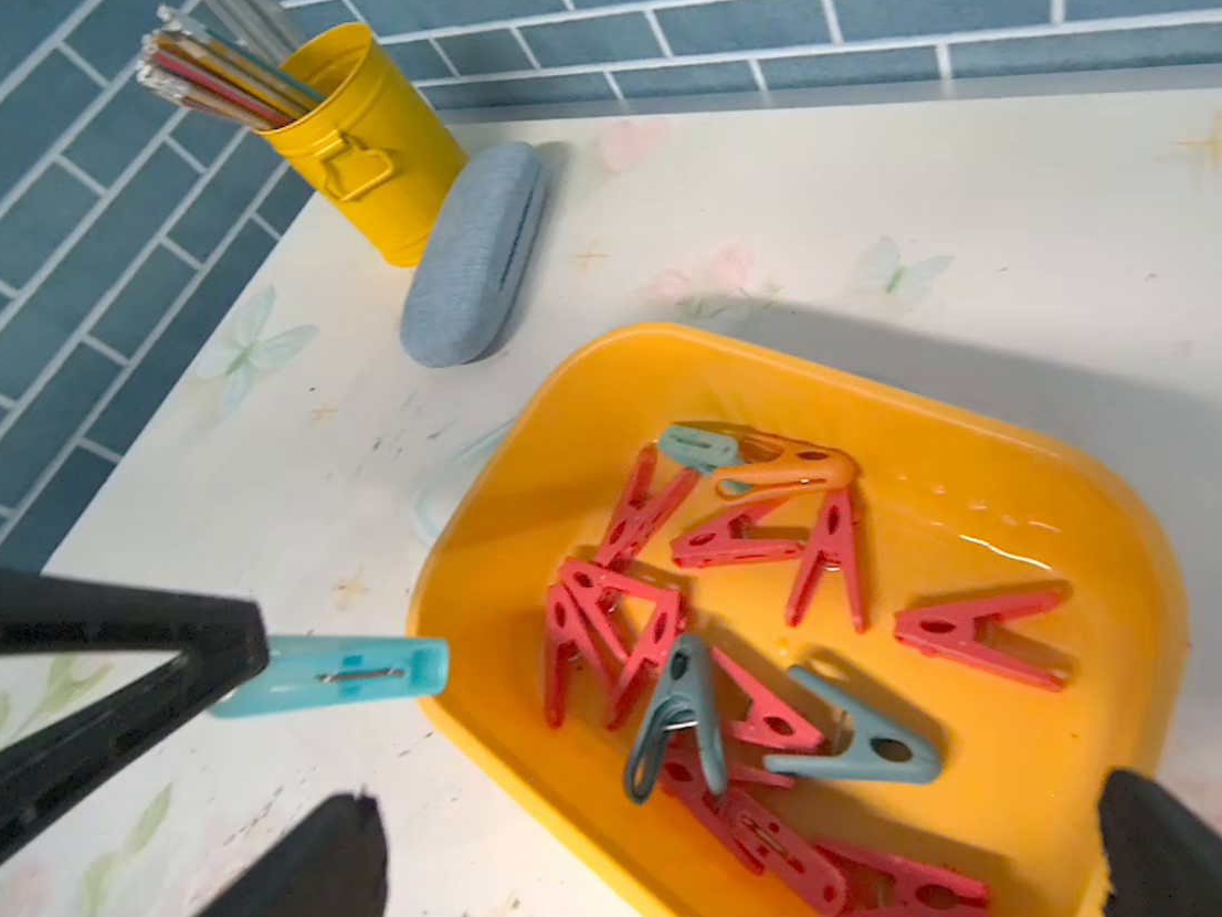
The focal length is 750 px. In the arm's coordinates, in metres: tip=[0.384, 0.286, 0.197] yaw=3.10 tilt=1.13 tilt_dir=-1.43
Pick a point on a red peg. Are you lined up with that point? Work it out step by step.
Red peg: pixel (831, 548)
Spot straight below the gripper: (932, 911)
Offset right in the picture ≈ -0.022 m
Offset up in the picture ≈ 0.113 m
Picture right, in the arm's axes = (cos(yaw), sin(yaw)) = (cos(3.10), sin(3.10)) = (-0.999, 0.042)
Picture up, in the arm's axes = (-sin(yaw), cos(yaw)) = (-0.042, -0.999)
Move = offset right * picture right + offset up * picture up = -0.022 * (-0.999, 0.042) + 0.113 * (-0.042, -0.999) = (0.017, -0.114) m
Target = tip + move = (0.384, 0.286) + (0.017, -0.114) = (0.401, 0.172) m
Distance to move = sqrt(0.017^2 + (-0.114)^2) = 0.115 m
Lined up (within 0.02 m)? 0.115 >= 0.02, so no
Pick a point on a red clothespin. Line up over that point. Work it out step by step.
Red clothespin: pixel (941, 631)
Spot straight below the gripper: (932, 911)
Offset right in the picture ≈ 0.016 m
Offset up in the picture ≈ 0.080 m
Picture right, in the arm's axes = (cos(yaw), sin(yaw)) = (cos(3.10), sin(3.10)) = (-0.999, 0.042)
Picture up, in the arm's axes = (-sin(yaw), cos(yaw)) = (-0.042, -0.999)
Move = offset right * picture right + offset up * picture up = 0.016 * (-0.999, 0.042) + 0.080 * (-0.042, -0.999) = (-0.019, -0.079) m
Target = tip + move = (0.384, 0.286) + (-0.019, -0.079) = (0.365, 0.207) m
Distance to move = sqrt((-0.019)^2 + (-0.079)^2) = 0.081 m
Lined up to begin with (within 0.02 m)? 0.081 >= 0.02, so no
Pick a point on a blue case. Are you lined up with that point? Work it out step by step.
Blue case: pixel (477, 253)
Spot straight below the gripper: (932, 911)
Offset right in the picture ≈ -0.211 m
Offset up in the picture ≈ 0.306 m
Picture right, in the arm's axes = (cos(yaw), sin(yaw)) = (cos(3.10), sin(3.10)) = (-0.999, 0.042)
Picture up, in the arm's axes = (-sin(yaw), cos(yaw)) = (-0.042, -0.999)
Move = offset right * picture right + offset up * picture up = -0.211 * (-0.999, 0.042) + 0.306 * (-0.042, -0.999) = (0.198, -0.315) m
Target = tip + move = (0.384, 0.286) + (0.198, -0.315) = (0.582, -0.029) m
Distance to move = sqrt(0.198^2 + (-0.315)^2) = 0.372 m
Lined up (within 0.02 m)? 0.372 >= 0.02, so no
